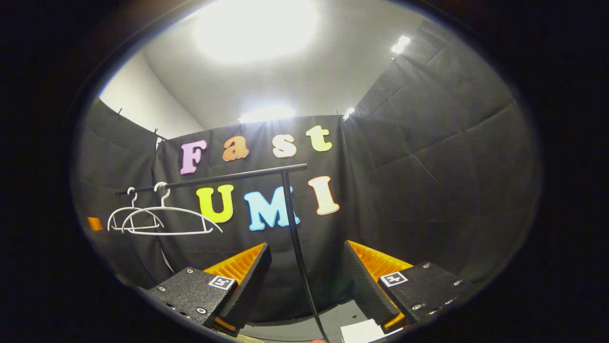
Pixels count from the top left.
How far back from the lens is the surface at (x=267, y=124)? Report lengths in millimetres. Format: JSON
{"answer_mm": 1296}
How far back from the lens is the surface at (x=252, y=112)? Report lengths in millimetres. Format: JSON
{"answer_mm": 2891}
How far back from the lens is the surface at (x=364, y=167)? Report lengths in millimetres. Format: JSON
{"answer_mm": 1055}
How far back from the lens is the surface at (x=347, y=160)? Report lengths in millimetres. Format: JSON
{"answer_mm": 1177}
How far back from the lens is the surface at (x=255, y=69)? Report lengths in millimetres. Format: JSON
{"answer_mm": 1739}
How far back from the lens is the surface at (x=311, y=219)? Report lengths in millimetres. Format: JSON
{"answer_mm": 1008}
